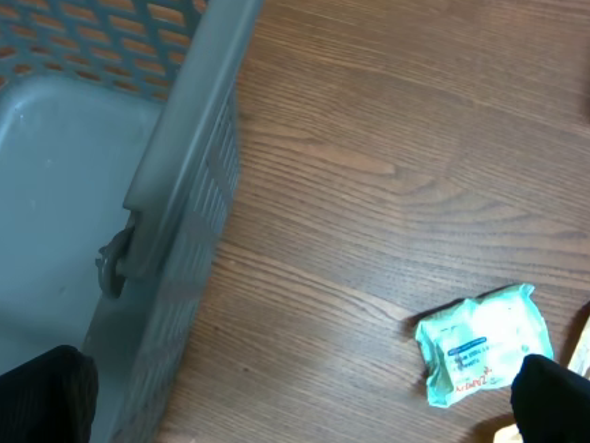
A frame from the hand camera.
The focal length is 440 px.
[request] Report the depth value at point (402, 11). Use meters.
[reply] 0.44 m
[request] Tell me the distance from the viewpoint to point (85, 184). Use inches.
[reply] 15 in
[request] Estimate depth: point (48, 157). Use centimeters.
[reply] 40 cm
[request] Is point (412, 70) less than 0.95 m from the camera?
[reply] yes
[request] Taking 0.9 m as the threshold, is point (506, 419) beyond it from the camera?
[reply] no
